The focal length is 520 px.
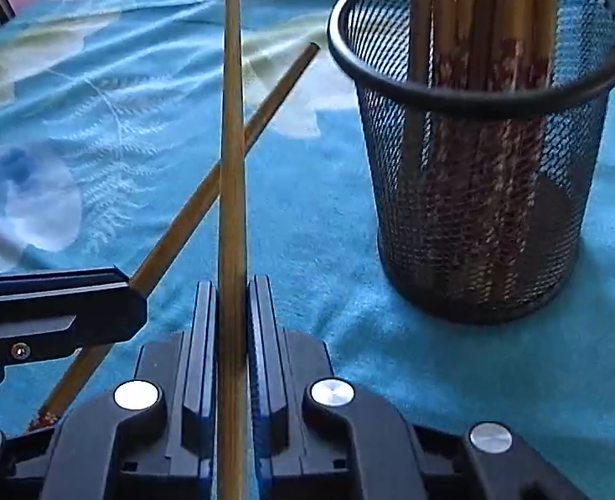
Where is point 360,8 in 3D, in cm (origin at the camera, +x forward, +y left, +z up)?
(14.7, -1.8, 7.4)

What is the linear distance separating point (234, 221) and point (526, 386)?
0.358 feet

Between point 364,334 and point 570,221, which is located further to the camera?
point 364,334

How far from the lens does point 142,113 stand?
0.300 metres

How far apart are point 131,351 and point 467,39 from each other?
0.170 metres

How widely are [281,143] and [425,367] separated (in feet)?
0.455

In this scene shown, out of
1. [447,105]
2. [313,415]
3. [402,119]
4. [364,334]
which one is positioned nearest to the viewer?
[313,415]

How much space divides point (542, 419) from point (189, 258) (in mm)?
156

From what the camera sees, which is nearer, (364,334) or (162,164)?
(364,334)

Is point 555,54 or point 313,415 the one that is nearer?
point 313,415

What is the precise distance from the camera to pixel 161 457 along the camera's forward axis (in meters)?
0.073

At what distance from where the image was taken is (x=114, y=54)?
359 mm

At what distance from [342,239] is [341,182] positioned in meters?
0.033

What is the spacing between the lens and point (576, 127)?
0.114 m

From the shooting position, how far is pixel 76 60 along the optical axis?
371 millimetres

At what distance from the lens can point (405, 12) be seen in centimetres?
15.8

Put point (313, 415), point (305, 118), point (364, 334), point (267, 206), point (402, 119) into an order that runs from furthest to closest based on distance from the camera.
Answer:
point (305, 118)
point (267, 206)
point (364, 334)
point (402, 119)
point (313, 415)

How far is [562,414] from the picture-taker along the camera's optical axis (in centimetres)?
14.7

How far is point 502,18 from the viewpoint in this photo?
14.1 cm

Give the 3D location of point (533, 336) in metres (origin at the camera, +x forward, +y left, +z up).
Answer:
(0.166, -0.079, -0.032)

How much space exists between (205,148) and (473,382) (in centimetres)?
18.1

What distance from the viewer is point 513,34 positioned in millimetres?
139

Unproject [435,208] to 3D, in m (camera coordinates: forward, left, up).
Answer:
(0.144, -0.037, 0.011)
